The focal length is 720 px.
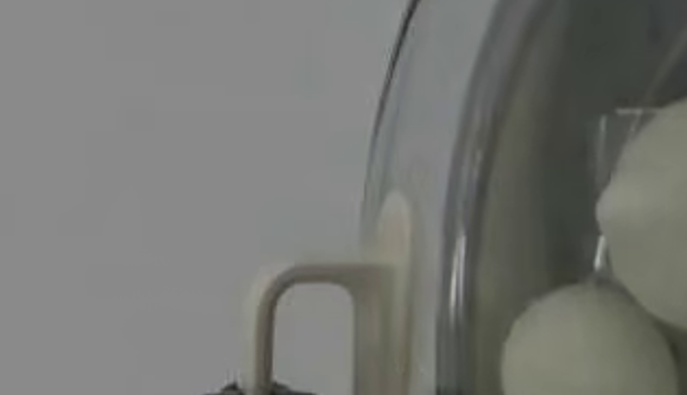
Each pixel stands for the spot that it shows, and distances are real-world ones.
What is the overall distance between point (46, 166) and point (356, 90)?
23.3 cm

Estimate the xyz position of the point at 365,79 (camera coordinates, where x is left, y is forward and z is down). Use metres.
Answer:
(-0.014, 0.535, -0.085)

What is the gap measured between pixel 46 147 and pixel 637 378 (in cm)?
40.4

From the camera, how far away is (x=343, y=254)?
53.2 cm

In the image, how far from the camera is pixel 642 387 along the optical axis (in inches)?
11.00

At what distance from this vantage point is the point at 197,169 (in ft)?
1.69

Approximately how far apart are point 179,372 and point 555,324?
302mm

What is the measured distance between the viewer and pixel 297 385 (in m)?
0.53

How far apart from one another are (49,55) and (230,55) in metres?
0.13

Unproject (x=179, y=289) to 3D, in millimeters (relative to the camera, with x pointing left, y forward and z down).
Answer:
(120, 512, 67)

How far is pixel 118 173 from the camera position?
0.51 meters

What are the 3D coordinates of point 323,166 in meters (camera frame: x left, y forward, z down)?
(0.016, 0.530, -0.022)

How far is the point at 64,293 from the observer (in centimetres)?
50.0

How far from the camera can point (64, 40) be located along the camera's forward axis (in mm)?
503

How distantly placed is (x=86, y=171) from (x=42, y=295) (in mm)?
97

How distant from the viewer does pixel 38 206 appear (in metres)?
0.50

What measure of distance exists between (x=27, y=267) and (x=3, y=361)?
0.07m

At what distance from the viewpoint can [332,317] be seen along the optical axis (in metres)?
0.53
